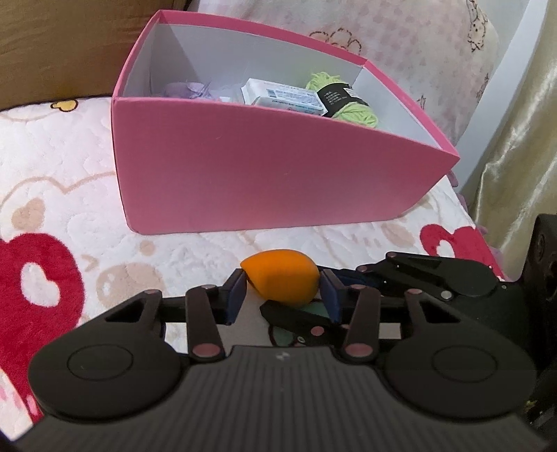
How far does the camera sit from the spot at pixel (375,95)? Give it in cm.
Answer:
30.3 cm
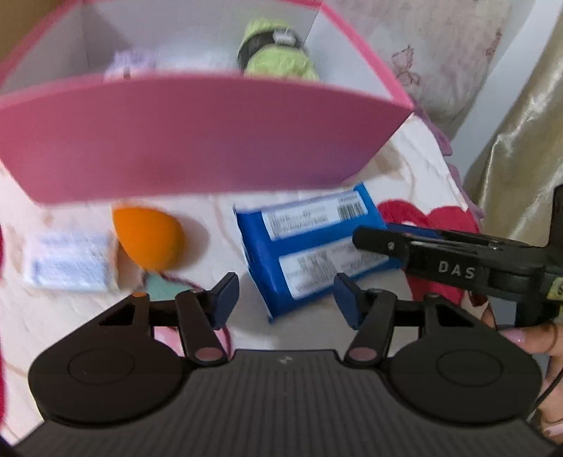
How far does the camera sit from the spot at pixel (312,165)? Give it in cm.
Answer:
19.0 cm
